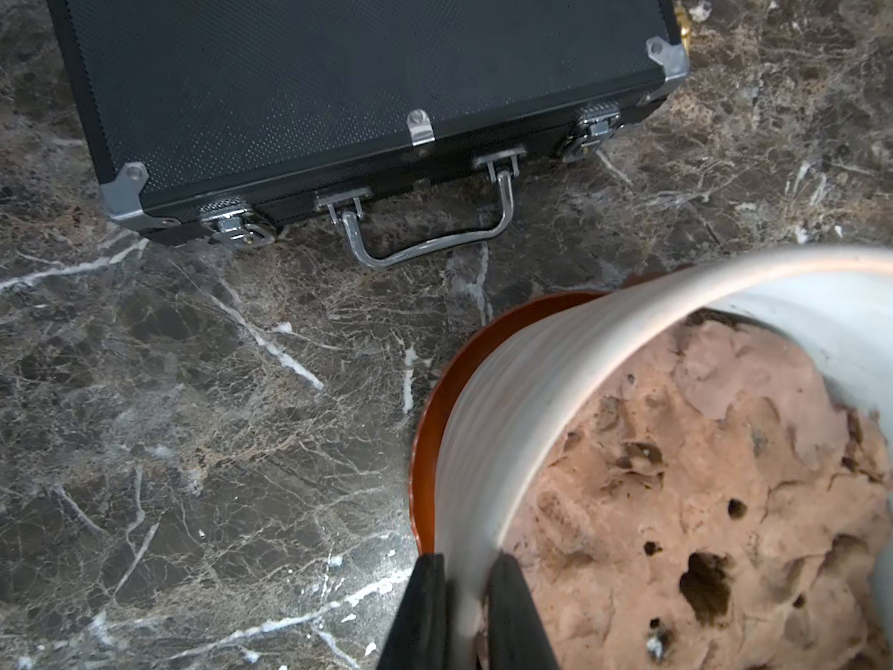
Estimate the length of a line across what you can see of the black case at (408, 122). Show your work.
Physical size ~ 28.9 cm
Opposite edges: (82, 122), (633, 122)
Apparent size = 633 - 82 = 551 px
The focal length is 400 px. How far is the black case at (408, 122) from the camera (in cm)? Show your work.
Distance from the camera = focal length * physical size / apparent size = 400 * 28.9 / 551 = 21.0 cm
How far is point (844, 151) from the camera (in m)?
0.292
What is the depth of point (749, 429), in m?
0.119
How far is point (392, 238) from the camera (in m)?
0.258
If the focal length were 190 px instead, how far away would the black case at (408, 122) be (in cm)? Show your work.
Distance from the camera = focal length * physical size / apparent size = 190 * 28.9 / 551 = 10.0 cm
